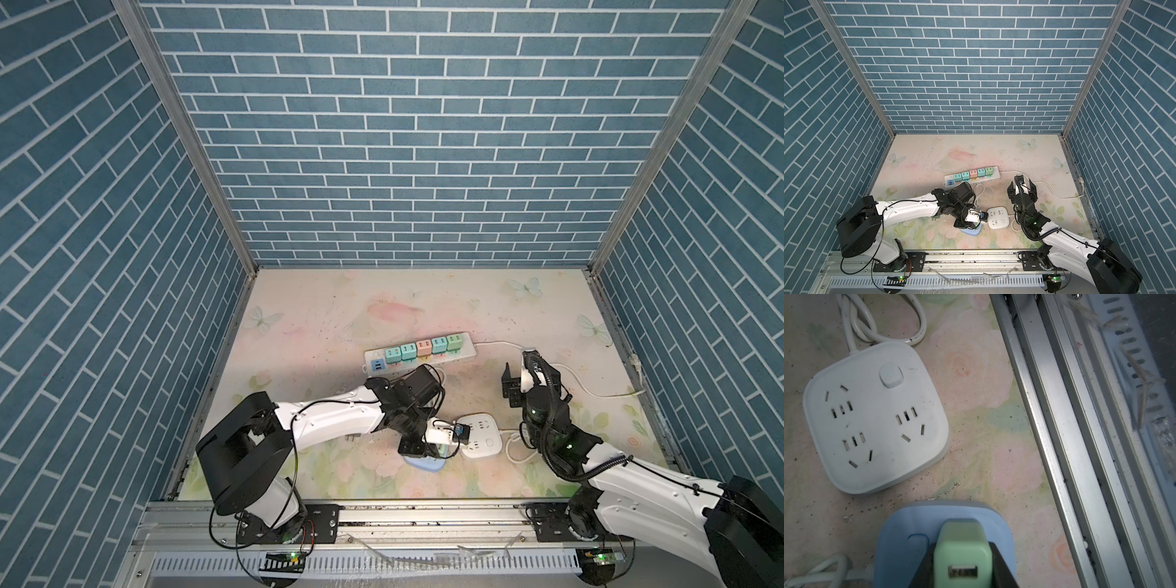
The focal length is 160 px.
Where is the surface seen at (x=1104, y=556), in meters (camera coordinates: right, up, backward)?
(0.109, -0.096, -0.151)

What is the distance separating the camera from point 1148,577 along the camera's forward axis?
0.15 metres

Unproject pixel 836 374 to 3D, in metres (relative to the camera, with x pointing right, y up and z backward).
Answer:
(-0.112, 0.048, -0.119)

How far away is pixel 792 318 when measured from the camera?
0.510ft

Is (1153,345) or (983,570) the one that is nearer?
(983,570)

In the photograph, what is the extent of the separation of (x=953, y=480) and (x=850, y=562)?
11.1cm

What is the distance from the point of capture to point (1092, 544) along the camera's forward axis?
5.99 inches

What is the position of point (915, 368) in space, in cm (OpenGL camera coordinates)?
(-5.1, 5.2, -12.7)

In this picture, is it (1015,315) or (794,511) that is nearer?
(794,511)

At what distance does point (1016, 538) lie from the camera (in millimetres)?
143

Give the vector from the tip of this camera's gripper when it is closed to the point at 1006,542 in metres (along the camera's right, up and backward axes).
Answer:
(0.029, -0.009, -0.024)

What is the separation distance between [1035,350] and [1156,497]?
0.17 meters

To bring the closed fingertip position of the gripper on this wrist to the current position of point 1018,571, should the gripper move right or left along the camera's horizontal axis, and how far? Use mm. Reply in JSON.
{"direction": "right", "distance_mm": 45}

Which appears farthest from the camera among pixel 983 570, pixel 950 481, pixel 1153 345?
pixel 1153 345

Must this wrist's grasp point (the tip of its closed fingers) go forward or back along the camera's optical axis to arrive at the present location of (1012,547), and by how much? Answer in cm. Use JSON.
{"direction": "forward", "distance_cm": 2.5}

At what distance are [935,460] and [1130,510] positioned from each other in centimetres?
17.9

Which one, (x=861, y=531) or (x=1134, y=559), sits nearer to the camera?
(x=861, y=531)

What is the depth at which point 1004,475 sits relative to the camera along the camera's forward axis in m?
0.15

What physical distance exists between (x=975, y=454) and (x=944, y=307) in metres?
0.14

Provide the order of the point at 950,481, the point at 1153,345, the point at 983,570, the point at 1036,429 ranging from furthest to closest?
the point at 1153,345
the point at 1036,429
the point at 950,481
the point at 983,570

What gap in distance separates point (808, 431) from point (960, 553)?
178 mm

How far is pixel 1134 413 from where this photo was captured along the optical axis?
175 millimetres

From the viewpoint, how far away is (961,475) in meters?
0.15

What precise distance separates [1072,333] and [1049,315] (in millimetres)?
28

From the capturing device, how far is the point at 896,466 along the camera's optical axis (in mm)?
113

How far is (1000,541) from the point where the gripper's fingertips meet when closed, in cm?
3.5

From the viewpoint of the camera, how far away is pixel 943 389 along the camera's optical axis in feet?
0.52
